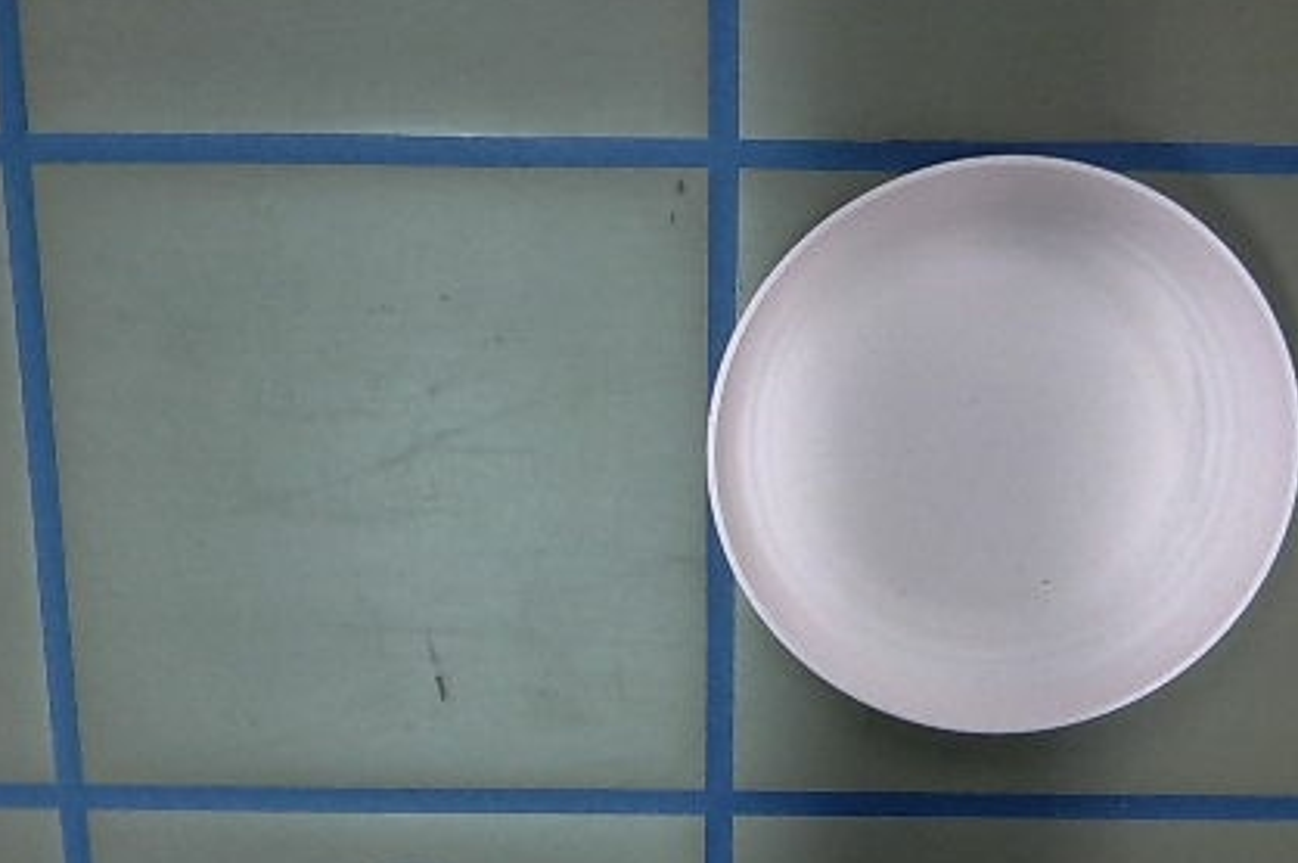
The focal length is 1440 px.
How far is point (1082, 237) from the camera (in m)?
0.487
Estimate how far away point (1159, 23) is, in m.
0.482
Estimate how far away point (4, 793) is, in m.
0.537
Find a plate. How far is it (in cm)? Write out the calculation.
Position in the image: (1010, 411)
Edges: (1004, 156), (1004, 731)
Apparent size = 731 - 156 = 575 px
Actual size ≈ 19.9 cm
Distance from the camera = focal length · actual size / apparent size = 1440 · 19.9 / 575 = 49.8 cm
